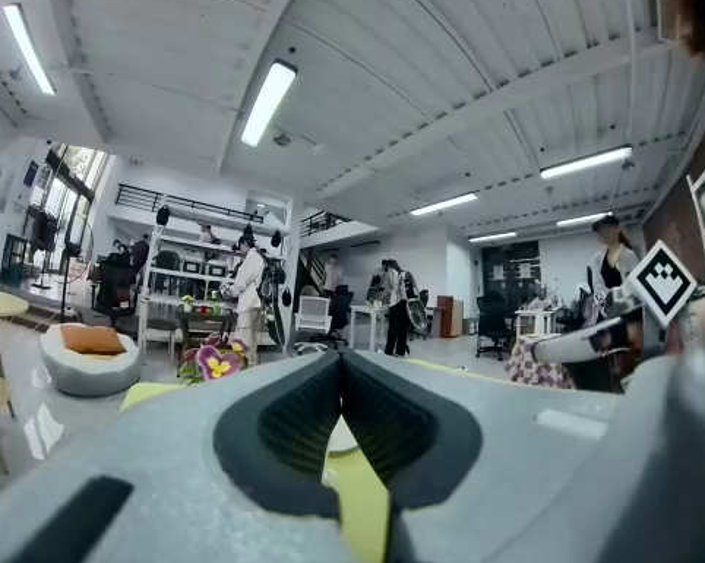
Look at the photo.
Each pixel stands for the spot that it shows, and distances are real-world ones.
1. How far is point (328, 176) to point (419, 239)?
My estimate is 2.87 metres.
2. Measured from the camera, is point (419, 225) farther than point (171, 89)? Reply YES or NO.
YES
3. is point (328, 176) nearer to camera compared to point (419, 239)
Reply YES or NO.
YES
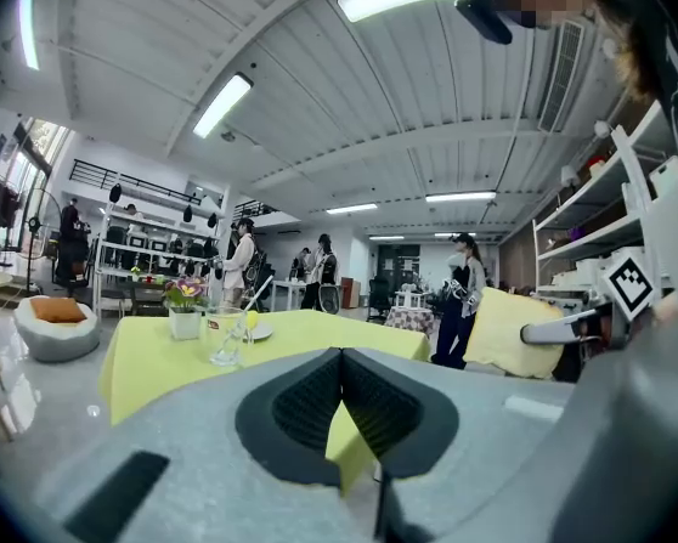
4. How far is point (331, 204) to point (271, 136)?
My estimate is 2.56 metres.
5. Measured from the camera, is point (331, 102) farther than point (271, 136)? Reply YES or NO.
NO
6. is point (322, 101) nearer to camera compared to point (457, 158)
Reply YES or NO.
YES
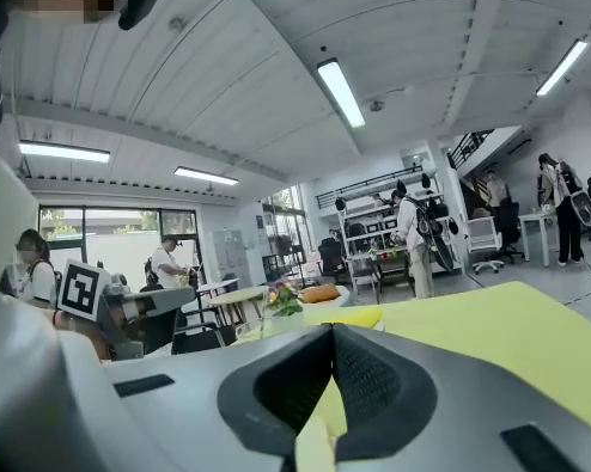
7. How far is point (409, 132) to point (230, 214)?
My estimate is 5.05 metres.
8. Measured from the camera, is point (390, 121) farther than point (303, 169)? Reply YES or NO.
NO
9. is point (230, 214) nearer to camera compared to point (310, 72)
Reply YES or NO.
NO
